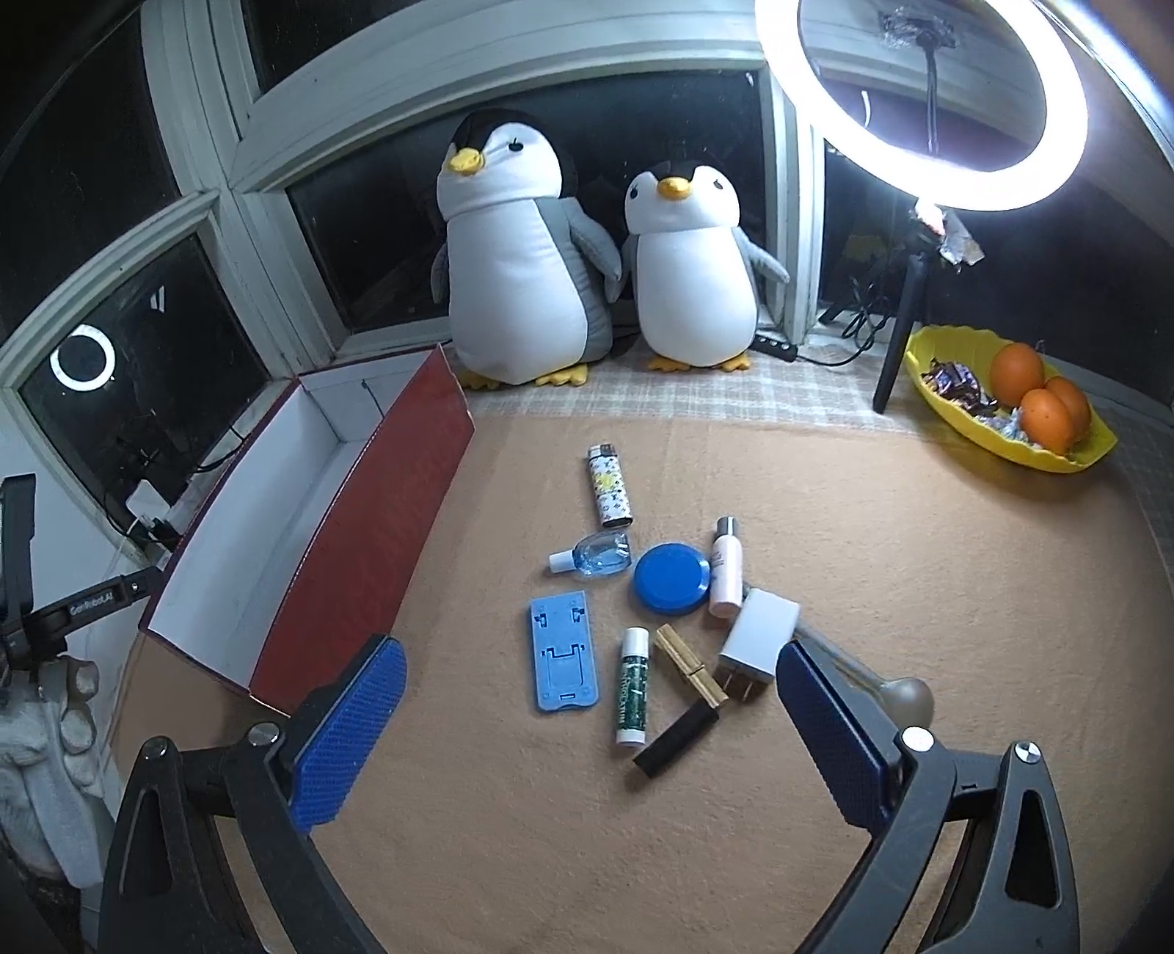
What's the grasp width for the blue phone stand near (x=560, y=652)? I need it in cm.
Something like 3.8 cm.
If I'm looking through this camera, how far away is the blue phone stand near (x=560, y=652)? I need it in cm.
Its depth is about 27.2 cm.
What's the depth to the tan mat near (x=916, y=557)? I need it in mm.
The tan mat near (x=916, y=557) sits about 268 mm away.
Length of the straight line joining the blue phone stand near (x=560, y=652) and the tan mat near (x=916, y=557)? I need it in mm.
It's about 263 mm.
